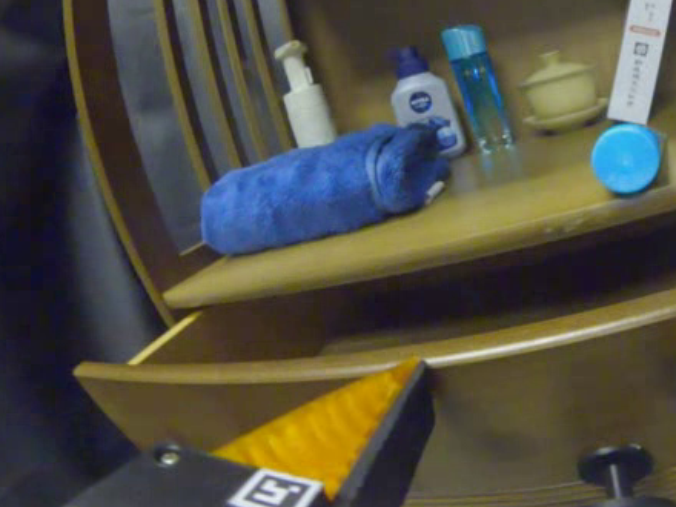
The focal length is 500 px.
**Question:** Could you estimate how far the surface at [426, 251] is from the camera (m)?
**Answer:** 0.245m

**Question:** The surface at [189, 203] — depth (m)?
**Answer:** 0.727m

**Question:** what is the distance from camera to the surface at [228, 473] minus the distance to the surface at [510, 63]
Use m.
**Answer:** -0.411m

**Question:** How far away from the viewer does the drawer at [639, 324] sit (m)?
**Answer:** 0.126m

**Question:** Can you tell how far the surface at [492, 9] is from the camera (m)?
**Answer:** 0.485m

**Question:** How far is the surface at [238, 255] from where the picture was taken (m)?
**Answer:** 0.386m

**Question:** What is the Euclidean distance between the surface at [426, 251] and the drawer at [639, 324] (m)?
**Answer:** 0.129m

